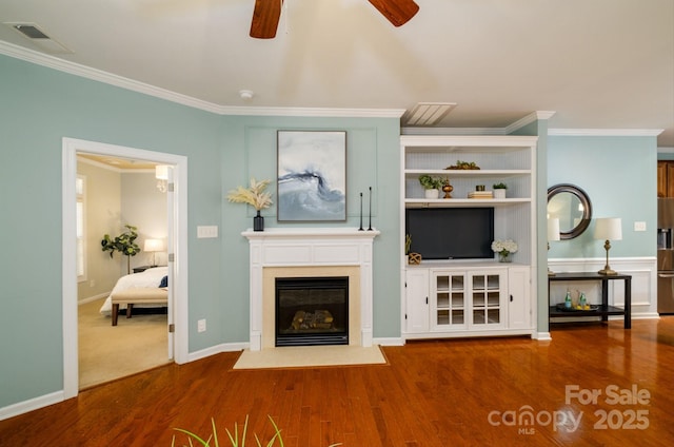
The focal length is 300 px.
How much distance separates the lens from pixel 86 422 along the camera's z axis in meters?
2.19

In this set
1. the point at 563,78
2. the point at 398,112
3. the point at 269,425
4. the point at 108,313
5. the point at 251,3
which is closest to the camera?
the point at 251,3

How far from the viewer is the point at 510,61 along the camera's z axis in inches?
96.6

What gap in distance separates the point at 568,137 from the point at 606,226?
1.31 metres

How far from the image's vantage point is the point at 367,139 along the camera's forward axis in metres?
3.51

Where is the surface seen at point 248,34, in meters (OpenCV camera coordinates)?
(-0.61, -1.30, 2.08)

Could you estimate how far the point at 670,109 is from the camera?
3506mm

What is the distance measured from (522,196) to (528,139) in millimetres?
683

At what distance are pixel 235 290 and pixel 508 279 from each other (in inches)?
125

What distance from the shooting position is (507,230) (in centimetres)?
404

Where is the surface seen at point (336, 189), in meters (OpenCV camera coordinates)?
(-0.01, -0.39, 3.46)

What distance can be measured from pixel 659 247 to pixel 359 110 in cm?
495

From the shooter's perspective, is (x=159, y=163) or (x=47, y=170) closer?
(x=47, y=170)

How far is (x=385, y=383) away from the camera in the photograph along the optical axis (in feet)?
8.77

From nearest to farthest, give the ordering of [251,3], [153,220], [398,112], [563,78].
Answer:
[251,3]
[563,78]
[398,112]
[153,220]

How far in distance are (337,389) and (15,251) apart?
8.85ft

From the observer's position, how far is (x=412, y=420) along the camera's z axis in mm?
2182

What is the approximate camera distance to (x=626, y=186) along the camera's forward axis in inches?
172

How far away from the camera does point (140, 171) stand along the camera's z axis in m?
6.19

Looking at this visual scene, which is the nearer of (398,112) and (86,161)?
(398,112)

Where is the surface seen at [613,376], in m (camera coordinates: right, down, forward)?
(2.51, 1.39, 2.75)

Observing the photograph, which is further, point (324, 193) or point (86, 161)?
point (86, 161)

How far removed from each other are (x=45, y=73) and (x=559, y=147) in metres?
5.75
